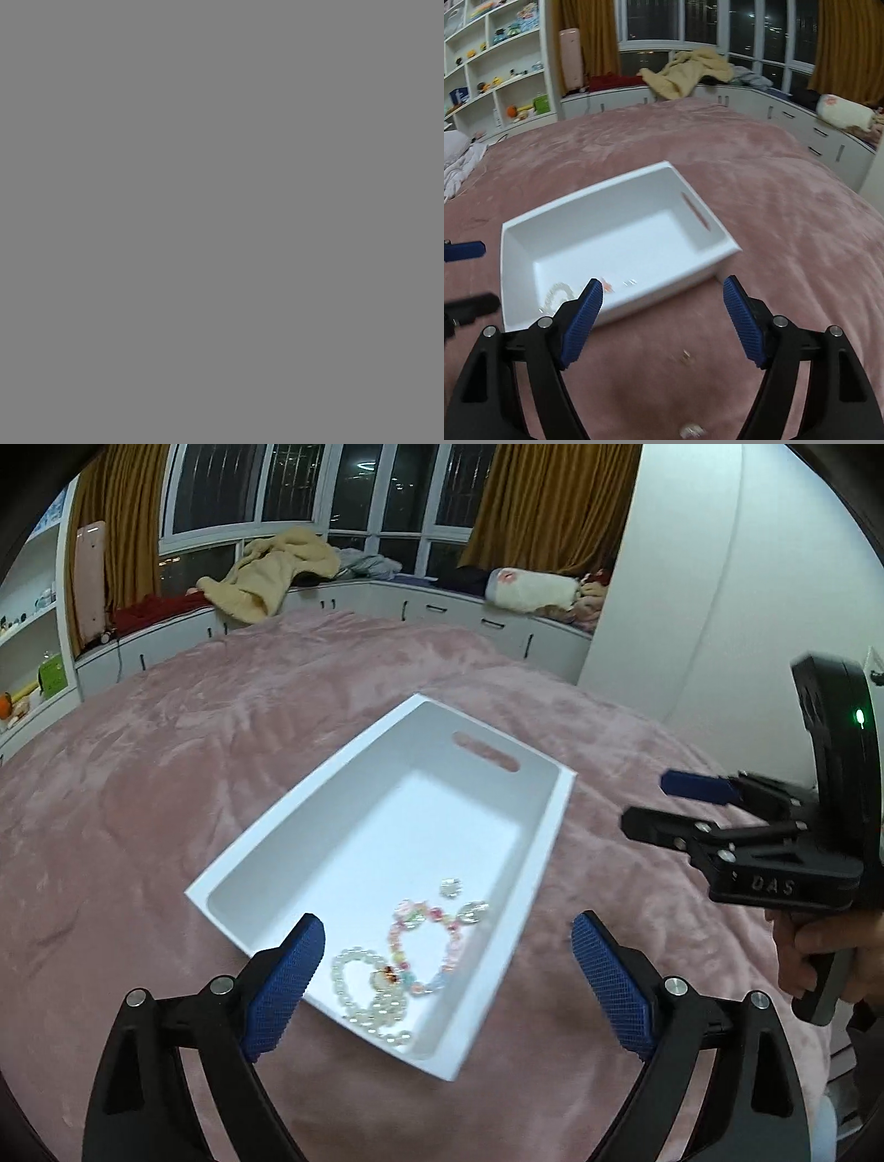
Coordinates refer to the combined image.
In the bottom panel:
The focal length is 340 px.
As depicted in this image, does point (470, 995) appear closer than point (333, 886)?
Yes

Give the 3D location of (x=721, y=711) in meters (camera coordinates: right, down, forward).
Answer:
(1.073, -0.442, 0.939)

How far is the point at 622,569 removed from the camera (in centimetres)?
83.4

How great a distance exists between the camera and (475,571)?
1.597m

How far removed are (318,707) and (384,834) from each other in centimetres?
23.8

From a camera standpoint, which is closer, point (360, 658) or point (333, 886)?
point (333, 886)

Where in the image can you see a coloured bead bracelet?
(423, 949)

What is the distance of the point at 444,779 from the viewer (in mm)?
402

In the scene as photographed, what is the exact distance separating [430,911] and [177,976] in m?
0.239

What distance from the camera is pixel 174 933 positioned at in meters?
0.216

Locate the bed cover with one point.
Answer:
(137, 803)

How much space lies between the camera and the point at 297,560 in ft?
4.356

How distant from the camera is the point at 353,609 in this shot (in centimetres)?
175.0

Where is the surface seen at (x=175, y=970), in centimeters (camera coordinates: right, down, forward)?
(-22.8, 12.2, 19.7)

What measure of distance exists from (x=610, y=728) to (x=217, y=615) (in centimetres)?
162.1

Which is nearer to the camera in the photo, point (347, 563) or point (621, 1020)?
point (621, 1020)

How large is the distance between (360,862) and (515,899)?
16.3cm

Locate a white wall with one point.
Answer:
(746, 584)

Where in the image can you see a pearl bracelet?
(367, 988)

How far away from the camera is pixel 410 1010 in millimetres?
239

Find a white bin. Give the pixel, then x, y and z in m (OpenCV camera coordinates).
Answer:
(286, 850), at (-0.118, 0.019, 0.232)

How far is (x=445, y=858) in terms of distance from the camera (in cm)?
34.1
